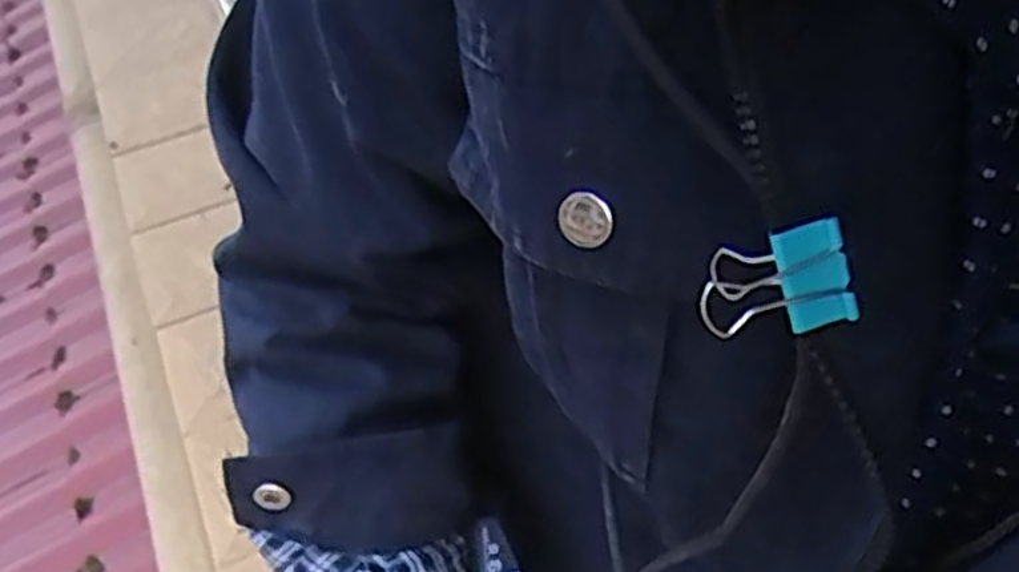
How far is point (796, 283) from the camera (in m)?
0.230
